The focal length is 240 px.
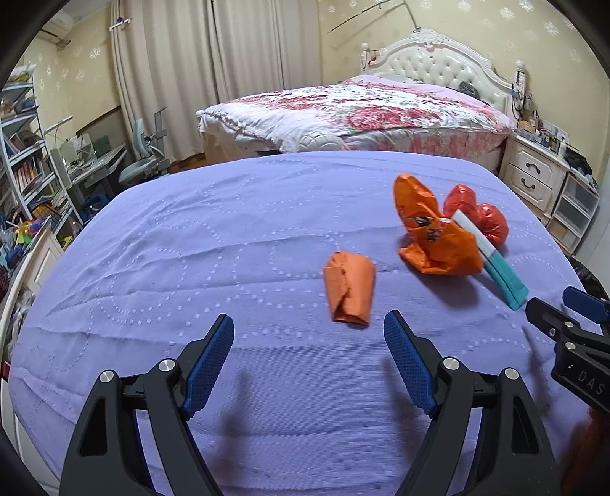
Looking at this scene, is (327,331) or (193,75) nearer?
(327,331)

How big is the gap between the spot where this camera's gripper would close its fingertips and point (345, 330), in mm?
27

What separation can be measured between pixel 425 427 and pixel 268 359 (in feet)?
0.328

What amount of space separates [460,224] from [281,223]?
16.1 centimetres

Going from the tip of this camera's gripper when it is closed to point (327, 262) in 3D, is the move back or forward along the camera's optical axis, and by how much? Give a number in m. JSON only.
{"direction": "forward", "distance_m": 0.038}

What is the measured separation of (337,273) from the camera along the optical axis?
0.505ft

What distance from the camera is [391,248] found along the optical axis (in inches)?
7.35

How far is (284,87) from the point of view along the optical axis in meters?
2.321

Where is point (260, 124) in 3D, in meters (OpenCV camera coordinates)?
(-0.141, -0.389, 0.602)

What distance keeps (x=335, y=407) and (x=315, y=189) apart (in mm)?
227

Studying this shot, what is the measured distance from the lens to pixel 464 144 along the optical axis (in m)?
0.769

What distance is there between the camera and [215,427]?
9.8 centimetres

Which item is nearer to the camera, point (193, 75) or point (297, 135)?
point (297, 135)

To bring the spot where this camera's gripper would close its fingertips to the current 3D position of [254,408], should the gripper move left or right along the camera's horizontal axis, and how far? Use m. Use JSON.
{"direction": "left", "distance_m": 0.029}

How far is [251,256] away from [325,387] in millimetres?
121

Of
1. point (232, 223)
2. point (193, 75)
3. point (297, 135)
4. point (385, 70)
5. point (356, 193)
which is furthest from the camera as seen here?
point (385, 70)

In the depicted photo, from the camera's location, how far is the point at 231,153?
109.7 centimetres

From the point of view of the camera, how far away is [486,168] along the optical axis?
1.075 m

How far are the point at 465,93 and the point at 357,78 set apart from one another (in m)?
1.108

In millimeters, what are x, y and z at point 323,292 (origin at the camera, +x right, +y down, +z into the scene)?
(11, 25, 162)

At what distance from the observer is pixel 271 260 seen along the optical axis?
189 millimetres

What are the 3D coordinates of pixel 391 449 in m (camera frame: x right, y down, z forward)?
(0.042, 0.099, 0.083)

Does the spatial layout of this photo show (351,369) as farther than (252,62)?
No

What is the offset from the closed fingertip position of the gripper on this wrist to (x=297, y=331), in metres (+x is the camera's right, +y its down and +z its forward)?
(-0.007, 0.012, 0.011)

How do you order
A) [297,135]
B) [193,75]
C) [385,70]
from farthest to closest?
[385,70] → [193,75] → [297,135]

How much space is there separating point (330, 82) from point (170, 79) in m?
2.046

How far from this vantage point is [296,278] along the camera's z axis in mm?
173
